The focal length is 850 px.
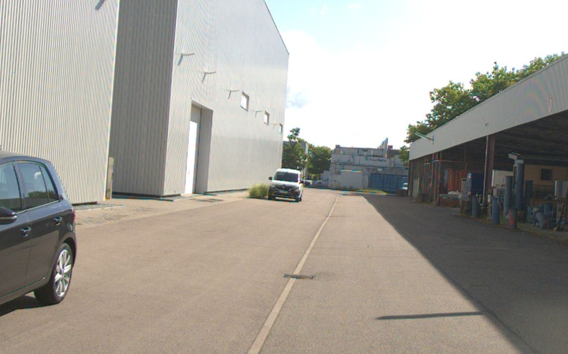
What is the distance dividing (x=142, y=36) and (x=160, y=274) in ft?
80.8

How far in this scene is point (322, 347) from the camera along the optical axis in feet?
25.9

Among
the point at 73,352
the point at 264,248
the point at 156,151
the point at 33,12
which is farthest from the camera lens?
the point at 156,151

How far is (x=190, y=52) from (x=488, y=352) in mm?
32567

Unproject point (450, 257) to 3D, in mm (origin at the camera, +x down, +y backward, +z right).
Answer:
(1597, -17512, 3472)

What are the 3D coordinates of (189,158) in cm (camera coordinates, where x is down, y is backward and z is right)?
(-92, -4382, -481)

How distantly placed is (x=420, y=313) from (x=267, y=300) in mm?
2009

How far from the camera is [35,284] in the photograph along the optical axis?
9.01 metres

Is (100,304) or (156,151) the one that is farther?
(156,151)

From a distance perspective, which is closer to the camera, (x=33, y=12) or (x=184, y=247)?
(x=184, y=247)

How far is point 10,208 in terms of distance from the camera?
23.9 feet

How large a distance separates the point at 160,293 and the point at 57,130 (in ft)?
41.5

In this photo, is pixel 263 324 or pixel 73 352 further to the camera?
pixel 263 324

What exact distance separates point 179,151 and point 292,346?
30.4 m

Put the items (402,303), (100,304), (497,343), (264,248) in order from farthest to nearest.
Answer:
1. (264,248)
2. (402,303)
3. (100,304)
4. (497,343)

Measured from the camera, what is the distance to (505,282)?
13235mm

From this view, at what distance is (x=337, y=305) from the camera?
34.4 ft

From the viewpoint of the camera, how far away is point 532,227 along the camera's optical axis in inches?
1177

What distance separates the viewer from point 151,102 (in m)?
35.3

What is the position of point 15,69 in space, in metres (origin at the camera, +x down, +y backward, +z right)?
(-2.26, -19.01, -5.93)

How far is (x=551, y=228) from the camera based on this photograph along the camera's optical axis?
3038 centimetres

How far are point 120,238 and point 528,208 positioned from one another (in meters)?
24.2

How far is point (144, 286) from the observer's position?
425 inches
